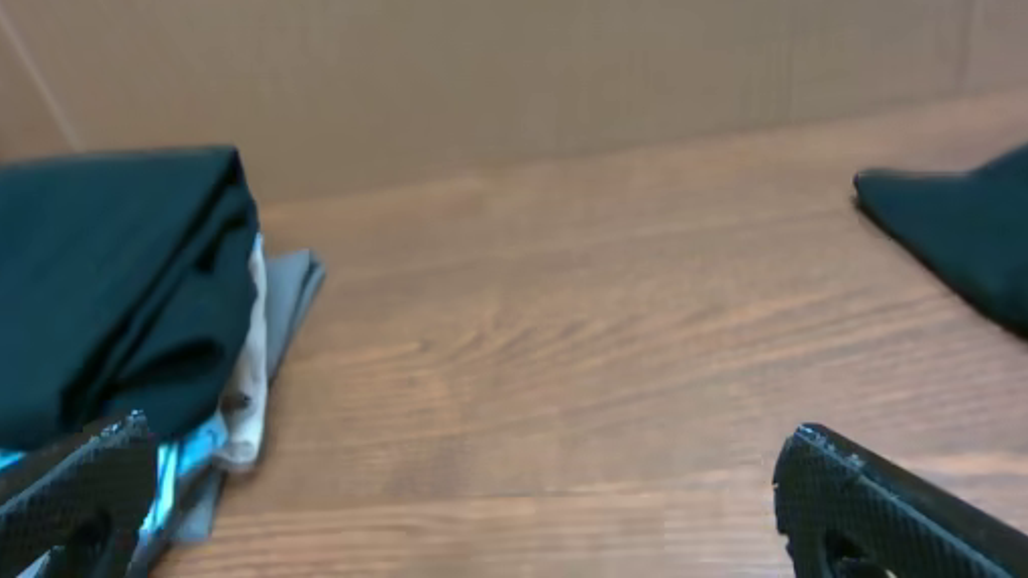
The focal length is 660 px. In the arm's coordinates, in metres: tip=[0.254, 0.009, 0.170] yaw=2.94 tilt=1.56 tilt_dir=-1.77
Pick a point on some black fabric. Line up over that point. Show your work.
Black fabric: at (37, 306)
Going straight down, the gripper lands: below the image
Error right in the image ≈ -0.224 m
Error up in the image ≈ 0.190 m
Image right, in the arm's axes = (cos(yaw), sin(yaw)) = (cos(2.94), sin(2.94)) = (-0.980, 0.200)
Image up, in the arm's axes = (-sin(yaw), cos(yaw)) = (-0.200, -0.980)
Move = error right × image right + error up × image up = -0.224 × (-0.980, 0.200) + 0.190 × (-0.200, -0.980) = (0.182, -0.231) m
Target = tip + move = (0.254, 0.009) + (0.182, -0.231) = (0.436, -0.222) m
Distance to move = √(0.182² + (-0.231)²) = 0.294 m
Lined up before moving (within 0.02 m)? 0.294 ≥ 0.02, so no
